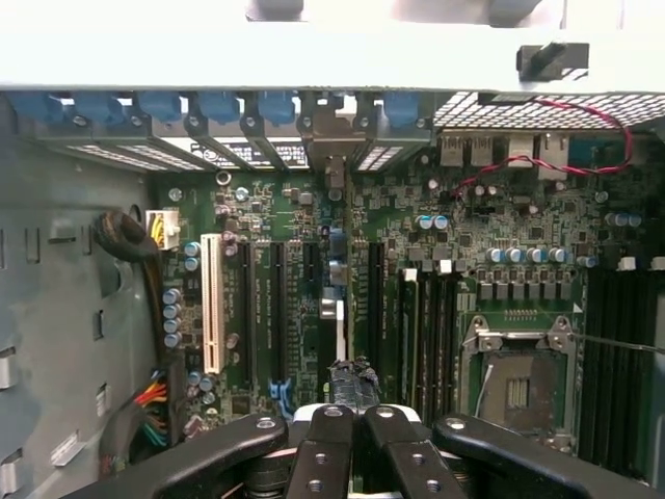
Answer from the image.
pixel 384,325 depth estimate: 0.264 meters
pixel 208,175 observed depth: 0.255 meters
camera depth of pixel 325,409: 0.117 meters
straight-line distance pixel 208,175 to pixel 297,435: 0.192 meters
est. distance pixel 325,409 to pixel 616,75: 0.120 meters
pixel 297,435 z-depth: 0.102 meters
